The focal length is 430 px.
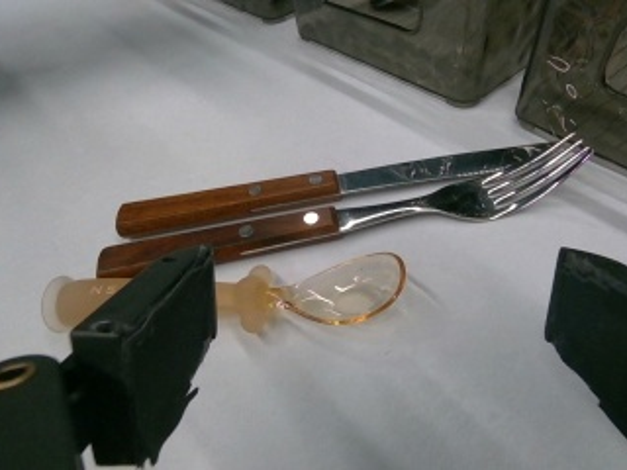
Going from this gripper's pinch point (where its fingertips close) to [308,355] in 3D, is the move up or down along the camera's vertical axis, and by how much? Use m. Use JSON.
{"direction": "down", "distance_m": 0.034}

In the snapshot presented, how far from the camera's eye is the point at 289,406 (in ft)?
0.437

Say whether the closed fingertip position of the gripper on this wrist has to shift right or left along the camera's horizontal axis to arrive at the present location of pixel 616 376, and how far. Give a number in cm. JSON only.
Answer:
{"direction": "right", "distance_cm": 3.5}

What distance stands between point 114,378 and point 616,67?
7.54 inches

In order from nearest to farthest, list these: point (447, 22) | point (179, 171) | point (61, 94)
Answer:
1. point (447, 22)
2. point (179, 171)
3. point (61, 94)

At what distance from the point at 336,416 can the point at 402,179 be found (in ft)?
0.339

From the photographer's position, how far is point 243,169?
213 mm

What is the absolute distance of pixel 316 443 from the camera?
12.4 centimetres

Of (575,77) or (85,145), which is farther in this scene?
(85,145)

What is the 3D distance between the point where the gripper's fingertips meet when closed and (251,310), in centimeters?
5.4

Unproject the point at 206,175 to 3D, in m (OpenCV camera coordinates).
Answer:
(-0.053, -0.030, 0.215)

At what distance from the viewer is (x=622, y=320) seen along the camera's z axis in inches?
2.57

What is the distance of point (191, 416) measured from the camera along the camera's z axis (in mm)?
136

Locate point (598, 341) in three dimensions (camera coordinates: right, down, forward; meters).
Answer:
(0.050, 0.019, 0.071)

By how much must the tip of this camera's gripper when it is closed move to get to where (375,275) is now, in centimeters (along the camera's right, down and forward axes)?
(0.8, 0.8, 4.7)

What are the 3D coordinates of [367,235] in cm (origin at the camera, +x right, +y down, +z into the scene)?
(2.2, 0.0, 17.4)

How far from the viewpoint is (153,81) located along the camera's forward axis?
0.290 meters

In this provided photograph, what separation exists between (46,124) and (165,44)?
10.8 centimetres

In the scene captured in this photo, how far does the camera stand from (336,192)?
185mm

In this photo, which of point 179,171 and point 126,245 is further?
point 179,171

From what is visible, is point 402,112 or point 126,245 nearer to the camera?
point 126,245

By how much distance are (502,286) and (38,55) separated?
38.1 centimetres

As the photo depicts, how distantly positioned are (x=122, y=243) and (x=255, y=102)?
0.372 ft

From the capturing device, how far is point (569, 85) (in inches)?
6.81

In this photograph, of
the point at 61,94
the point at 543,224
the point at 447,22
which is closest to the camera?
the point at 543,224

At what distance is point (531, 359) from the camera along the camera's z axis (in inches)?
5.13
